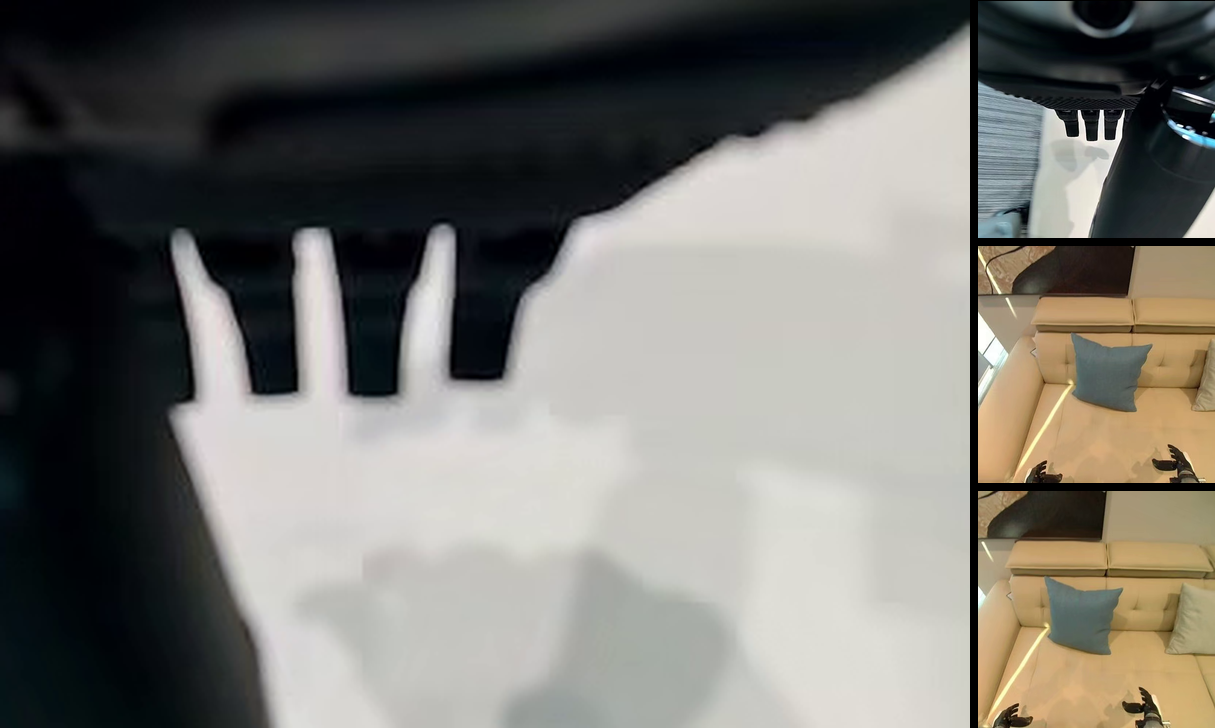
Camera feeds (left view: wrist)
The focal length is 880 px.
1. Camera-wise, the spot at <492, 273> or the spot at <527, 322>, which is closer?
spot at <492, 273>
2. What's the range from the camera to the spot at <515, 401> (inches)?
11.2
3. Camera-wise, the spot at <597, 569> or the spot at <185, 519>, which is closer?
spot at <185, 519>
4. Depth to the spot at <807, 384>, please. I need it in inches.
10.4
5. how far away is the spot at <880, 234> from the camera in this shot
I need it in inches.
11.0
